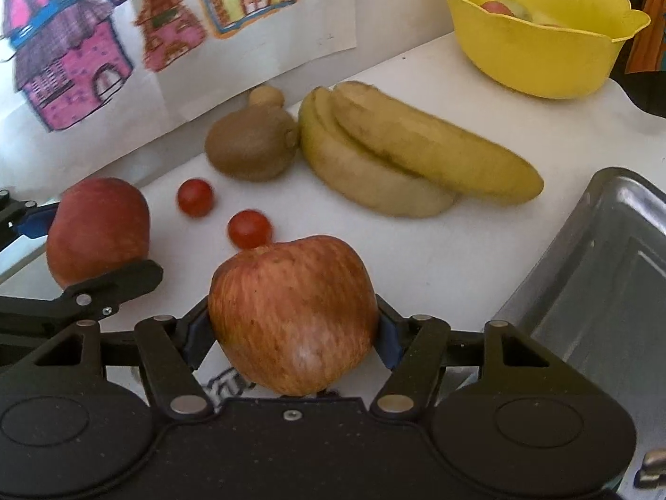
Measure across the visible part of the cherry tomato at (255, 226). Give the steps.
True size ≈ 2.4 cm
Endpoints: (229, 235), (270, 222)
Size in pixels = sqrt((270 - 229)^2 + (235 - 222)^2) = 43 px
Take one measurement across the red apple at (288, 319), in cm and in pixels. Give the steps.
True size ≈ 5.1 cm
Endpoints: (216, 337), (375, 298)
Size in pixels = sqrt((375 - 216)^2 + (337 - 298)^2) = 164 px
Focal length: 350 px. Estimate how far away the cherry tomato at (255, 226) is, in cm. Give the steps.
Distance = focal length * true size / size in pixels = 350 * 2.4 / 43 = 19.5 cm
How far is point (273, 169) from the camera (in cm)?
22.3
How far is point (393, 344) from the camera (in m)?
0.097
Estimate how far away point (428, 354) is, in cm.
7.3
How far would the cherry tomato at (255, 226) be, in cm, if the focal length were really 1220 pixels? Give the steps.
Distance = focal length * true size / size in pixels = 1220 * 2.4 / 43 = 68.1 cm
